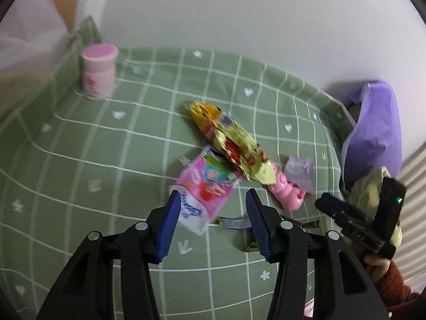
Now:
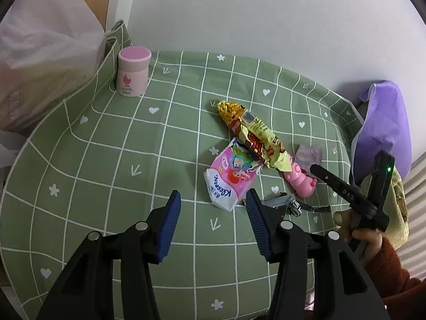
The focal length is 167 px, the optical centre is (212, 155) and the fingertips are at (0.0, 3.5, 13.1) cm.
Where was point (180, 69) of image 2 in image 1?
[151, 68]
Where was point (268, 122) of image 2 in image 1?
[250, 126]
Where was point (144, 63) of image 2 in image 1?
[109, 63]
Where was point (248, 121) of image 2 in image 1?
[226, 125]
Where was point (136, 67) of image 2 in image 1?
[100, 67]
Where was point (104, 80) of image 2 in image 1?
[64, 83]
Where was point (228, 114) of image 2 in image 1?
[201, 118]
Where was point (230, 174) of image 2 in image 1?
[202, 189]
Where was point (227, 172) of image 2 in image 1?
[198, 187]
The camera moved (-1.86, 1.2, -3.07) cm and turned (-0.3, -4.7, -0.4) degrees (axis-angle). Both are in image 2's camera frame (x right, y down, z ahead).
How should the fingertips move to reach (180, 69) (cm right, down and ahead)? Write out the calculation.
Same point in image 1: (151, 68)
Lens distortion: too large to triangulate
Depth by eye ≈ 27.5 cm
Right of the camera ≈ -6.0 cm
Down from the camera ≈ -15.8 cm
Offset = (right, down, depth) − fingertips = (-6.0, -15.8, 27.5) − (0.0, 3.5, 13.1) = (-6.0, -19.3, 14.4) cm
Between the fingers? no
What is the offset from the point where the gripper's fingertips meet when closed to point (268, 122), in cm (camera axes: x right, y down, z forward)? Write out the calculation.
Same point in image 1: (250, 126)
Lens distortion: small
Corrected for the turn = (250, 126) rotated by (0.3, 4.7, 0.4) degrees = (265, 125)
Parallax in x = 265 − 268 = -3 px, too small to triangulate
Depth by eye ≈ 31.1 cm
Right of the camera ≈ 11.0 cm
Down from the camera ≈ -6.4 cm
Offset = (right, down, depth) − fingertips = (11.0, -6.4, 31.1) − (0.0, 3.5, 13.1) = (11.0, -9.9, 18.0) cm
Between the fingers? no
